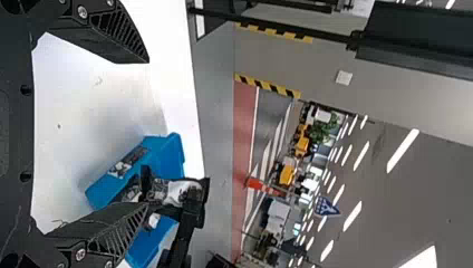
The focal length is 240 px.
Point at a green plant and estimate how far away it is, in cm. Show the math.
Location: (319, 131)
Opposite edges: (314, 123), (330, 131)
Size in the image = √((330 − 314)² + (131 − 123)²) = 18 px
True size ≈ 78.9 cm
Depth = focal length × true size / size in the image = 240 × 78.9 / 18 = 1052.0 cm
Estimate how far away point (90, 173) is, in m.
0.45
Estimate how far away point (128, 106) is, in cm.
49.0
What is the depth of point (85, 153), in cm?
43.0
